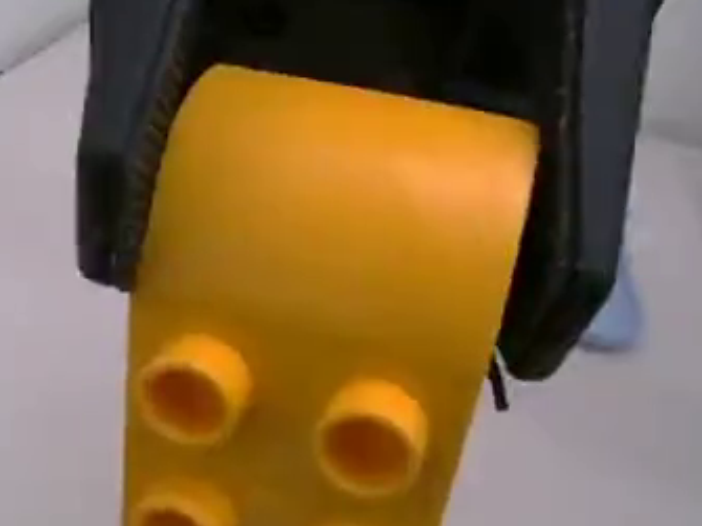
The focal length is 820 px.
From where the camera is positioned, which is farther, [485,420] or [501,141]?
[485,420]

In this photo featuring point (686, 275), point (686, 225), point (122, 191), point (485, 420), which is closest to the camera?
point (122, 191)

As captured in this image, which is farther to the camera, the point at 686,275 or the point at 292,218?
the point at 686,275

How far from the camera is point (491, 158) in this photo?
0.228 ft

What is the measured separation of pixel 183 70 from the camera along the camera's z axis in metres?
0.072

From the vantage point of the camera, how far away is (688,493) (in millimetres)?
441

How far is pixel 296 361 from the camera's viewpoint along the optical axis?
68 millimetres

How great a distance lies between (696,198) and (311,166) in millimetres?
806

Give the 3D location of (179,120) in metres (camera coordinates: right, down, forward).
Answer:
(-0.015, -0.012, 0.071)

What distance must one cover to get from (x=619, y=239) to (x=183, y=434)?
0.040m

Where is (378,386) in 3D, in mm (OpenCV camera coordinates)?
(2, 10, 67)

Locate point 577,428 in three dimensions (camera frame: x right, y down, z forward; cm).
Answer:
(12.6, 9.4, 46.9)

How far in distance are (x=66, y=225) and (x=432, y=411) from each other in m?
0.511

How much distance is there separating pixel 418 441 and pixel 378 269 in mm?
14

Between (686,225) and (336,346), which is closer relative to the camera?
(336,346)

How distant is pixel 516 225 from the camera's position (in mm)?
68

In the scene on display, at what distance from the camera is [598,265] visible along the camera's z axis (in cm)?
6.6

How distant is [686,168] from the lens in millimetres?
867

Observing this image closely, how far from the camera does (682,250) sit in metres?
0.700

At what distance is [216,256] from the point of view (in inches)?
2.66

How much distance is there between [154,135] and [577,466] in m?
0.415

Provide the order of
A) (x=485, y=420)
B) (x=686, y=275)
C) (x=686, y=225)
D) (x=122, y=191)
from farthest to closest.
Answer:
(x=686, y=225)
(x=686, y=275)
(x=485, y=420)
(x=122, y=191)

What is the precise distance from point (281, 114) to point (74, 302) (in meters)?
0.428
